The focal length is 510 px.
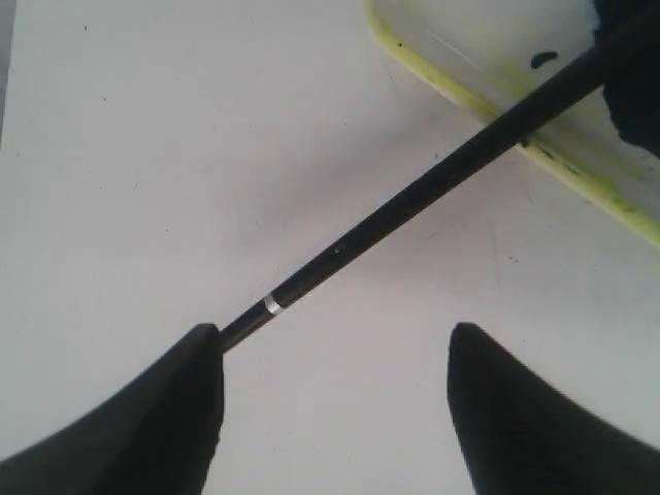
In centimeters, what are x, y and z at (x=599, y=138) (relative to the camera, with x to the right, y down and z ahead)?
(10.1, -3.2, 19.3)

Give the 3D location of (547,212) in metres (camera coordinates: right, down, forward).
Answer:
(0.085, -0.004, 0.200)

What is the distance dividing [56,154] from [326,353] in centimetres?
21.0

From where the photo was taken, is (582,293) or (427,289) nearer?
(582,293)

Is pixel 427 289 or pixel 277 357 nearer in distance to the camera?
pixel 427 289

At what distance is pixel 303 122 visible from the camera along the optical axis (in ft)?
0.81

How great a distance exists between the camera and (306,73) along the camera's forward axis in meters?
0.25

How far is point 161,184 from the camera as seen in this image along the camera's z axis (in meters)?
0.28

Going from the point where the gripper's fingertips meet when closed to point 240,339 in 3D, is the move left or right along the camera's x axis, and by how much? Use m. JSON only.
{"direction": "left", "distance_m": 0.041}

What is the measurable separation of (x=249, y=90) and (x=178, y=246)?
0.299ft

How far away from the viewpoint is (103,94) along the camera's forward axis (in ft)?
0.98

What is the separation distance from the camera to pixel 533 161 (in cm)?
20.2

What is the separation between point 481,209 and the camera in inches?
8.29

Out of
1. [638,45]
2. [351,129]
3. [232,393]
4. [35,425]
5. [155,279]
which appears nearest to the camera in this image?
[638,45]

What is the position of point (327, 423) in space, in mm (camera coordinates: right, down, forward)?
(-1, 91, 234)

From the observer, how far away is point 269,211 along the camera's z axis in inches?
9.91

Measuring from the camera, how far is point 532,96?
7.39 inches

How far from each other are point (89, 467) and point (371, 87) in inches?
7.78

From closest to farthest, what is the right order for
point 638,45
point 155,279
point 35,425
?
point 638,45 → point 155,279 → point 35,425

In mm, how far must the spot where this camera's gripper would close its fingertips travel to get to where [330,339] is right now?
118

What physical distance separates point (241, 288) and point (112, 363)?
0.318 ft

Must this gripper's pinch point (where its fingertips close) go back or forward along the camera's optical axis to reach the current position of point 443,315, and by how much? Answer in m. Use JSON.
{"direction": "forward", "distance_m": 0.095}

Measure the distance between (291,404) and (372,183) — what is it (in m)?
0.11

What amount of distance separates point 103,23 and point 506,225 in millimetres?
254

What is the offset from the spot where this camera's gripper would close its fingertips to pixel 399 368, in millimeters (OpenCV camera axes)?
(29, 31, 102)

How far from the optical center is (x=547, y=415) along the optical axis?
7.9 cm

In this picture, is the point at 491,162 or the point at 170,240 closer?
the point at 491,162
